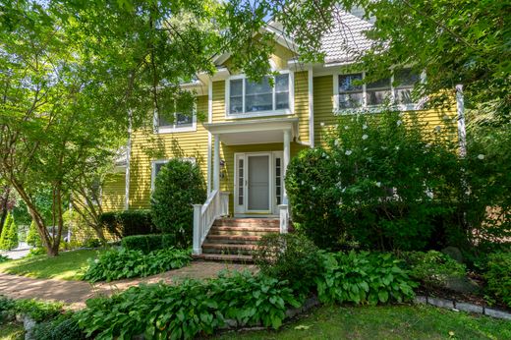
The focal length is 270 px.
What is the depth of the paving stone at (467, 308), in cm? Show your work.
Edges: (455, 305), (483, 311)
Real span ≈ 39.5 cm
Span in the image = √((483 - 455)² + (311 - 305)²) = 29 px
Depth = focal length × real span / span in the image = 270 × 39.5 / 29 = 367.8 cm
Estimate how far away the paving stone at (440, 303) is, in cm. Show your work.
Edges: (427, 300), (453, 305)
Real span ≈ 38.1 cm
Span in the image = √((453 - 427)² + (305 - 300)²) = 26 px
Depth = focal length × real span / span in the image = 270 × 38.1 / 26 = 395.7 cm
